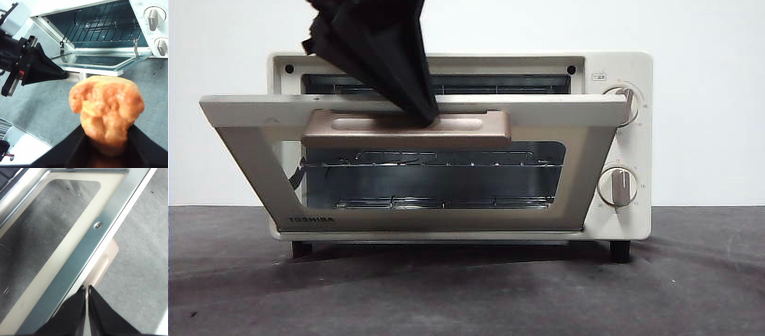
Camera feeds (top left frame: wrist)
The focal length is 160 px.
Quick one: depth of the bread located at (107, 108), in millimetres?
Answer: 87 mm
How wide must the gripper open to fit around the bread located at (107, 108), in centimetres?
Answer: 3.9 cm
